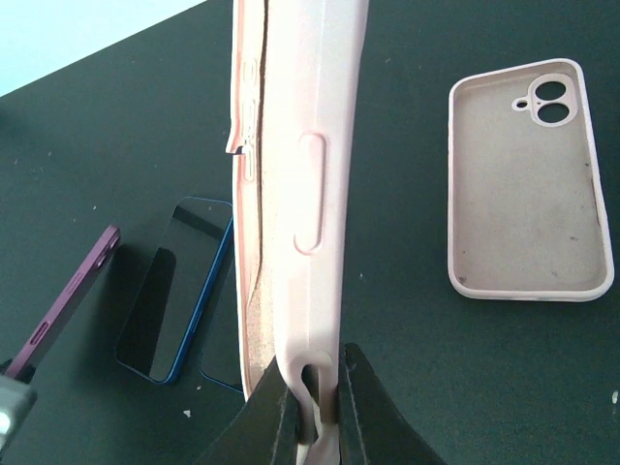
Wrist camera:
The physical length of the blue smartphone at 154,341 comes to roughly 146 millimeters.
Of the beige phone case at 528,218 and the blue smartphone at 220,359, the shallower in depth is the beige phone case.
